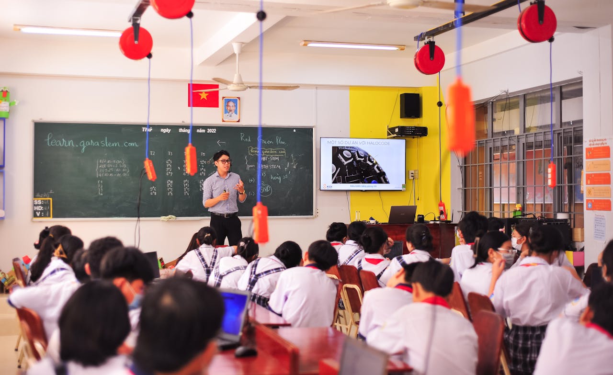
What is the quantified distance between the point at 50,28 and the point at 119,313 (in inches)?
224

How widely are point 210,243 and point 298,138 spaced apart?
3609 millimetres

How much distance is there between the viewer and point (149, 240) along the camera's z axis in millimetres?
7781

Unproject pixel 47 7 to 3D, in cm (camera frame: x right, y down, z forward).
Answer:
(-272, -189, 605)

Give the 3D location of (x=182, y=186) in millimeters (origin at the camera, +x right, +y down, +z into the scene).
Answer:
(-1699, -20, 7879)

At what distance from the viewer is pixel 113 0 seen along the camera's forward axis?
5.13 meters

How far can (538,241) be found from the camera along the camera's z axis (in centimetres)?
362

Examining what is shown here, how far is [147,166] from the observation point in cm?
433

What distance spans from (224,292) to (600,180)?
470 cm

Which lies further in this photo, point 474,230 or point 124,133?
point 124,133

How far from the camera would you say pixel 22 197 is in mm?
7426

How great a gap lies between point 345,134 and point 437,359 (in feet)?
20.8

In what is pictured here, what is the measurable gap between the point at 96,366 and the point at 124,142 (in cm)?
652

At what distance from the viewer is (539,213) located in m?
7.12

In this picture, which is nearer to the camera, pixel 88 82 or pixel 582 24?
pixel 582 24

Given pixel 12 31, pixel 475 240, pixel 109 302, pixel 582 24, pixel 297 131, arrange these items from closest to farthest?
pixel 109 302 → pixel 475 240 → pixel 582 24 → pixel 12 31 → pixel 297 131

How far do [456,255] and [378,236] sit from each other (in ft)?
2.26

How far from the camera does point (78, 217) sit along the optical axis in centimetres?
757

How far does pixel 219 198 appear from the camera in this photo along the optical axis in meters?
6.86

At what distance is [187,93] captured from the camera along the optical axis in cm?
794

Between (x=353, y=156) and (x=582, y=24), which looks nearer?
(x=582, y=24)

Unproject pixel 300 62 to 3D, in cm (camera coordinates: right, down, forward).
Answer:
(-9, -176, 813)

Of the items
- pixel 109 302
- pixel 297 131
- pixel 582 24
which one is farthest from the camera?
pixel 297 131
